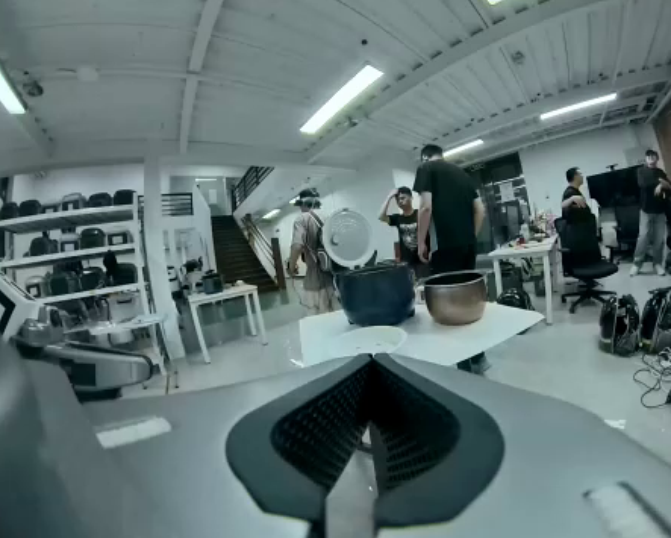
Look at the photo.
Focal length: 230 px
- 4 m: is the spot at <530, 232> farther than that from the camera?
- Nope.
- Which lies at the greater depth: the spot at <350, 82> or the spot at <500, 284>?
- Checking the spot at <350, 82> against the spot at <500, 284>, the farther from the camera turns out to be the spot at <500, 284>.
- Compute the depth of the spot at <340, 70> in camera coordinates. Report lengths in m.
- As far as I can tell, the spot at <340, 70> is 1.84 m from the camera.
- What's the distance from my viewpoint to the spot at <212, 284>? Report lengths in m.
- The estimated depth of the spot at <212, 284> from the camera is 2.66 m.
- distance from camera to the spot at <205, 334>? Report lengths in m.
- Along the camera's viewing axis, the spot at <205, 334> is 3.14 m out.
- i need the depth for the spot at <211, 138>
Report lengths in m.
- Along the camera's viewing axis, the spot at <211, 138> is 2.86 m out.
